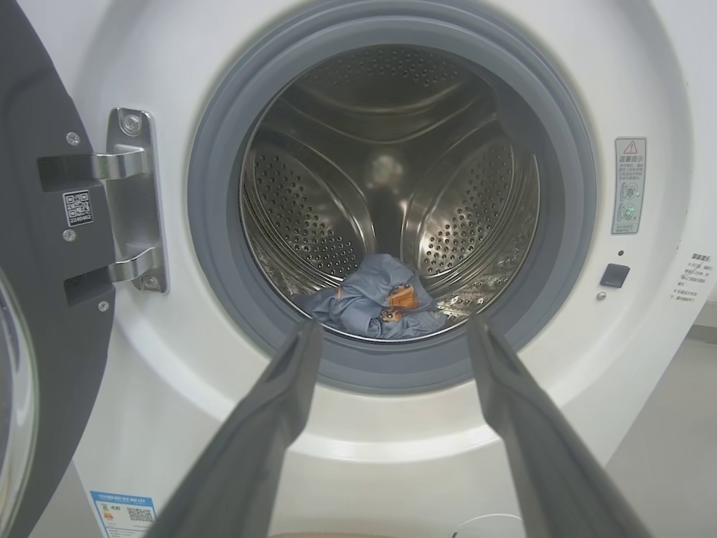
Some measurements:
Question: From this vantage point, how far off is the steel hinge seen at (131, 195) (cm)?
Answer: 27.3 cm

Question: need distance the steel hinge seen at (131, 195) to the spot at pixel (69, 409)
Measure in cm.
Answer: 14.8 cm

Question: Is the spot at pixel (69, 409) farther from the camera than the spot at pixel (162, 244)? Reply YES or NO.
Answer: NO

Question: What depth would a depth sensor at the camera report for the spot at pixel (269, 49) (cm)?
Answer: 23.5 cm

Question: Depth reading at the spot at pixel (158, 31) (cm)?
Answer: 23.2 cm

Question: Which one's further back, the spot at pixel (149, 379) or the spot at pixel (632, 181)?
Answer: The spot at pixel (149, 379)

